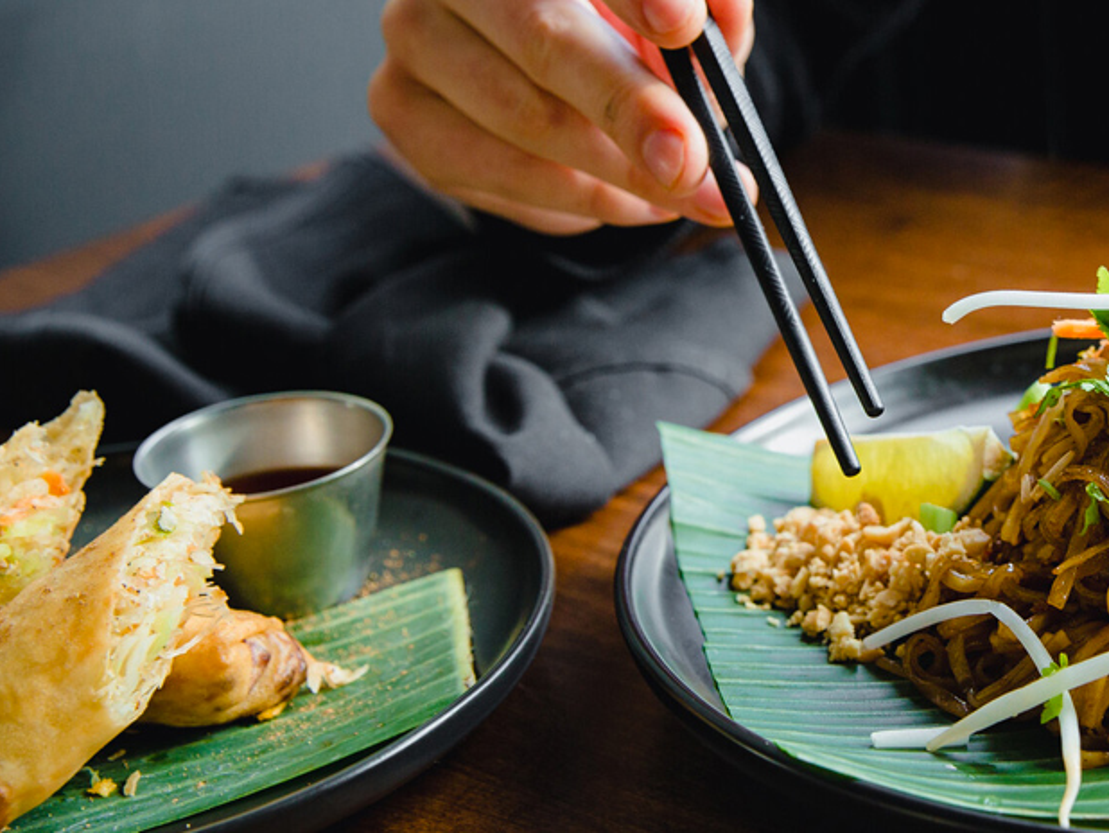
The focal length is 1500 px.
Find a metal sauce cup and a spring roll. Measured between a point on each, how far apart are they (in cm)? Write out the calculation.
Metal sauce cup: at (289, 517), depth ~ 39.2 cm
Spring roll: at (237, 670), depth ~ 34.5 cm
Offset in the image plane ~ 3.2 cm
Depth offset = 39.2 - 34.5 = 4.7 cm
Total distance = sqrt(offset in the image plane**2 + depth offset**2) = sqrt(3.2**2 + 4.7**2) = 5.7 cm
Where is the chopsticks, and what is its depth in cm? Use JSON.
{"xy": [785, 227], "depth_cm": 35.5}
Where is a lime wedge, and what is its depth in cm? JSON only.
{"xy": [910, 471], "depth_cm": 40.7}
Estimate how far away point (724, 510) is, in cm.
41.3
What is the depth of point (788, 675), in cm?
35.4
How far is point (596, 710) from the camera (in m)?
0.366
